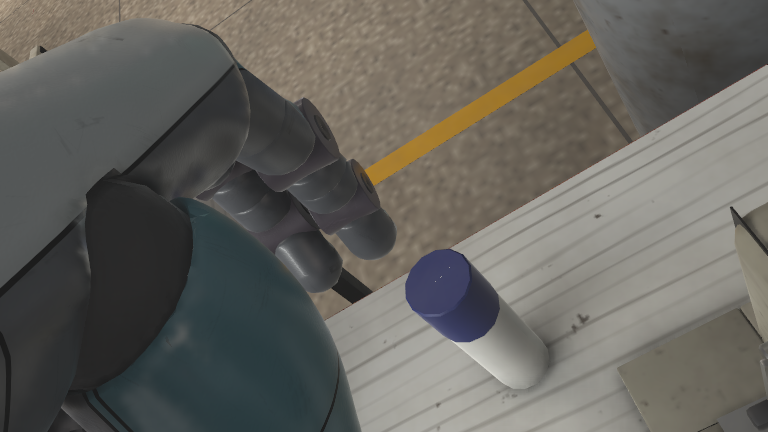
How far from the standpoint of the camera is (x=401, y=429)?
23.75 inches

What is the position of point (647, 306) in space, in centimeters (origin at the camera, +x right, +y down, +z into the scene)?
(20.7, 7.1, 54.8)

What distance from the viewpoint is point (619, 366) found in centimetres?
51.4

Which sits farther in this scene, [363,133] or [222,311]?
[363,133]

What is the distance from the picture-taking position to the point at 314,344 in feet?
0.36

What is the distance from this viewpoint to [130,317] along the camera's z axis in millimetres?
91

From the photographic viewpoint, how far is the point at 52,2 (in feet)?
12.41

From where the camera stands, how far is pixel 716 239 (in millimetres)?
546

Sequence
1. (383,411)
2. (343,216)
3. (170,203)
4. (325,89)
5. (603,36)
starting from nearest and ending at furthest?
(170,203) → (343,216) → (383,411) → (603,36) → (325,89)

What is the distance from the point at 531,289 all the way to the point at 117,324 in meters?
0.54

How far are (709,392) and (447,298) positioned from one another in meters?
0.19

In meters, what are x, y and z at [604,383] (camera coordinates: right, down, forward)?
(0.169, 0.128, 0.535)

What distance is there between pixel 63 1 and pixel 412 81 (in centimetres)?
259.0

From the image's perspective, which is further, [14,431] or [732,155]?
[732,155]

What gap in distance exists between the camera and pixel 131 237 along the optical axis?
0.09m

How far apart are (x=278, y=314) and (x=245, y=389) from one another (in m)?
0.01

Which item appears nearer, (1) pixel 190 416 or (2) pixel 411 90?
(1) pixel 190 416

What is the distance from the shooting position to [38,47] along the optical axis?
3.39 meters

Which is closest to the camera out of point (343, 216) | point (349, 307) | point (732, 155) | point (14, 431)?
point (14, 431)

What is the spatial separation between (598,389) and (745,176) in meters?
0.21

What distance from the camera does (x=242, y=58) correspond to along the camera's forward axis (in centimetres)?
251.1

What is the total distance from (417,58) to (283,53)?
0.58m

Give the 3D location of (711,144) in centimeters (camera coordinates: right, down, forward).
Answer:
(27.6, -6.0, 58.8)
